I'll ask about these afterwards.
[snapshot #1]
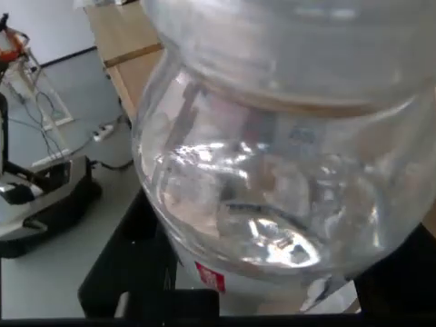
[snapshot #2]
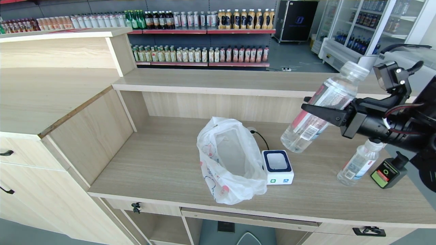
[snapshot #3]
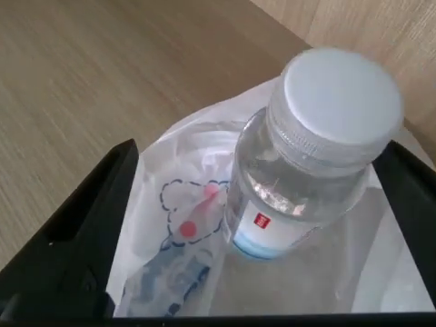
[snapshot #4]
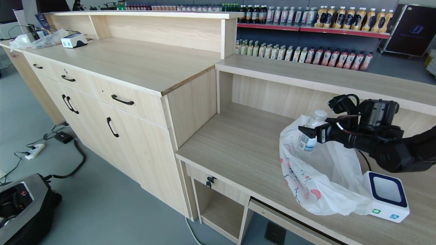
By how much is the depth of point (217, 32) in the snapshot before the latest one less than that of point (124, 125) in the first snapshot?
2.01 meters.
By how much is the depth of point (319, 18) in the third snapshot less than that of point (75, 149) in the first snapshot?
1.99 meters.
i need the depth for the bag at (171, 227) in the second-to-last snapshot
0.22 meters.
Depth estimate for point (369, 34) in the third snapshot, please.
0.30 meters.
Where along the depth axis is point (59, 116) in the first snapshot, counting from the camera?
2.88 meters.
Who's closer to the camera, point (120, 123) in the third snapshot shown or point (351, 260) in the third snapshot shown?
Point (351, 260) in the third snapshot shown.
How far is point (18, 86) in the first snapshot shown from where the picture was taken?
2.21 meters.
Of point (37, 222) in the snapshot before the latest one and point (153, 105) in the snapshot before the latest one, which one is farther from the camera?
Point (153, 105) in the snapshot before the latest one.
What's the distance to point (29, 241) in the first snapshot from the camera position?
1.58 meters.
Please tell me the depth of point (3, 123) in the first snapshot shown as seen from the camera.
1.52 meters.
